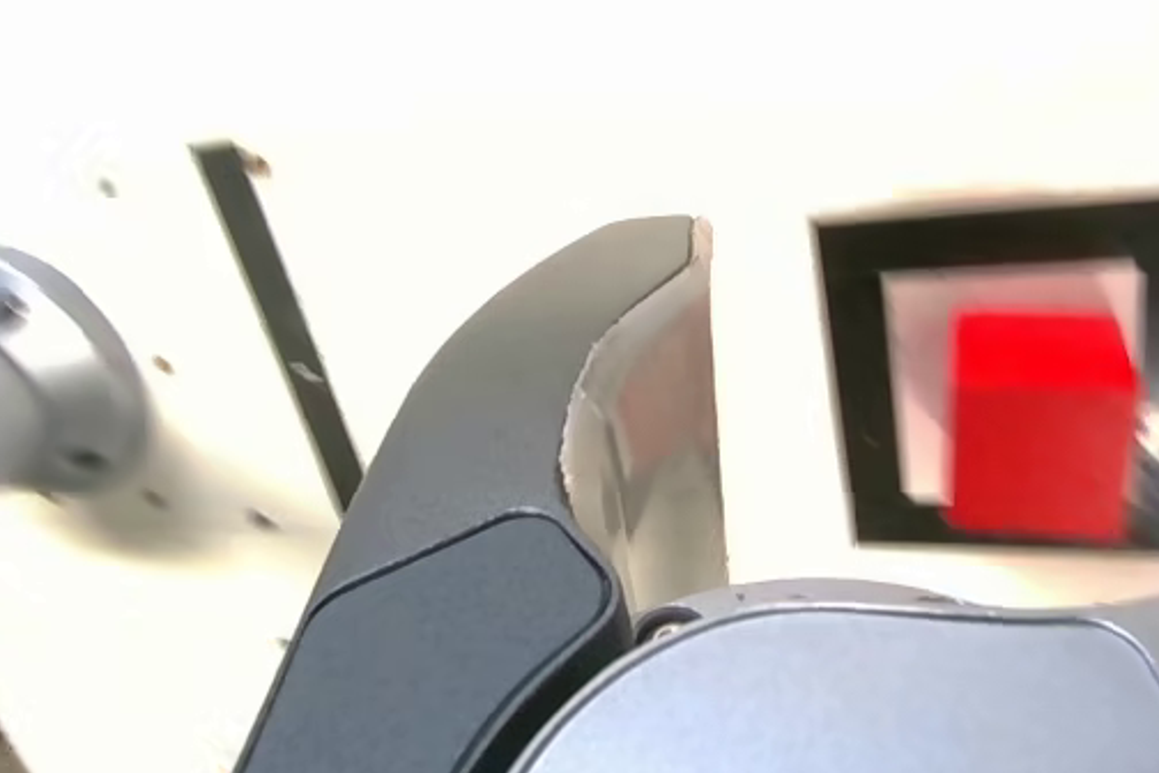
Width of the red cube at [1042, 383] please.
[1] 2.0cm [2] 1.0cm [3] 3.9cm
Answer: 3
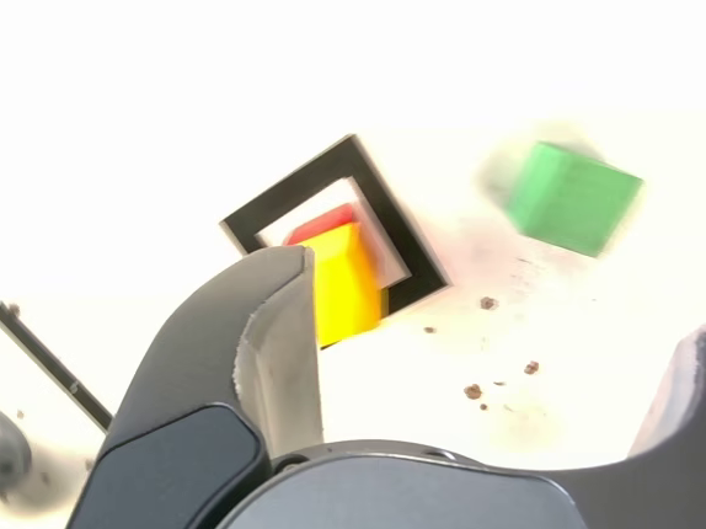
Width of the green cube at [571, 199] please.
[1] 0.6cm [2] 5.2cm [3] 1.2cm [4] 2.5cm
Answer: 2
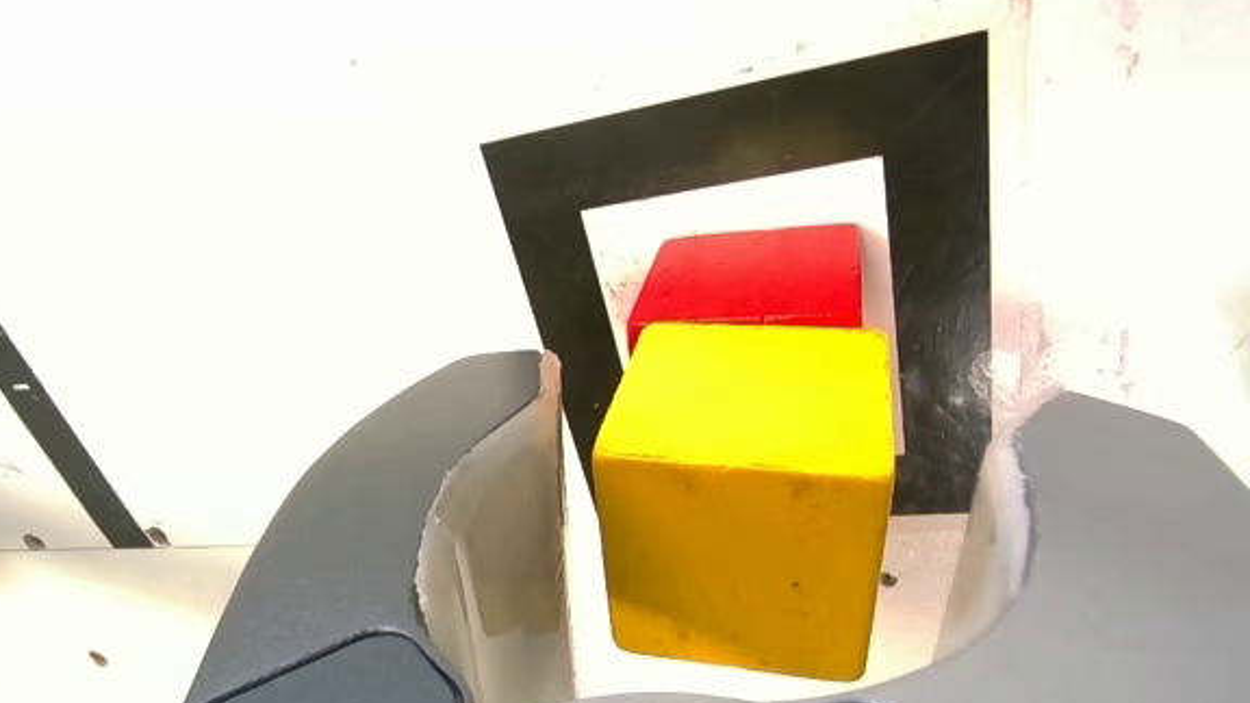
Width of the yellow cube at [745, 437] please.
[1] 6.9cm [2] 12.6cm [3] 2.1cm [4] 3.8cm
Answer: 4
